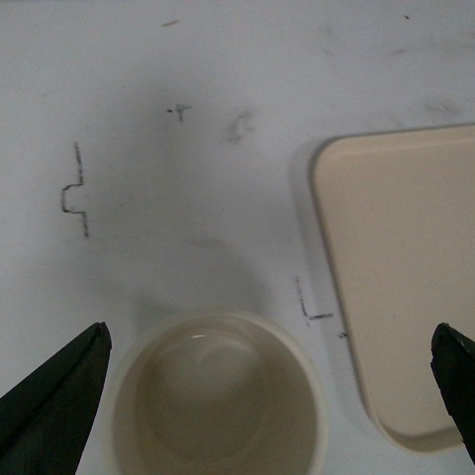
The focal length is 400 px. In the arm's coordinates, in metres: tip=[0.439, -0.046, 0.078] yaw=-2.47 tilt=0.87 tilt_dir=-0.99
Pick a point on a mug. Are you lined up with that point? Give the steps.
Mug: at (219, 397)
Going straight down, the gripper lands at: (210, 359)
Gap right in the picture ≈ 0.006 m
Gap up in the picture ≈ -0.021 m
Picture right, in the arm's axes = (cos(yaw), sin(yaw)) = (cos(-2.47), sin(-2.47)) = (-0.783, -0.622)
Picture up, in the arm's axes = (-sin(yaw), cos(yaw)) = (0.622, -0.783)
Move = gap right × picture right + gap up × picture up = 0.006 × (-0.783, -0.622) + (-0.021) × (0.622, -0.783) = (-0.018, 0.013) m
Goal = tip + move = (0.439, -0.046) + (-0.018, 0.013) = (0.421, -0.033) m
Length of the move = √((-0.018)² + 0.013²) = 0.022 m
Lined up (within 0.02 m)? 0.022 ≥ 0.02, so no
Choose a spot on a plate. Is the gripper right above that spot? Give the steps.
Plate: at (445, 278)
Going straight down, the gripper lands at: (210, 359)
Gap right in the picture ≈ 0.166 m
Gap up in the picture ≈ 0.059 m
Picture right, in the arm's axes = (cos(yaw), sin(yaw)) = (cos(-2.47), sin(-2.47)) = (-0.783, -0.622)
Picture up, in the arm's axes = (-sin(yaw), cos(yaw)) = (0.622, -0.783)
Move = gap right × picture right + gap up × picture up = 0.166 × (-0.783, -0.622) + 0.059 × (0.622, -0.783) = (-0.093, -0.149) m
Goal = tip + move = (0.439, -0.046) + (-0.093, -0.149) = (0.346, -0.195) m
Length of the move = √((-0.093)² + (-0.149)²) = 0.176 m
Lined up (within 0.02 m)? 0.176 ≥ 0.02, so no
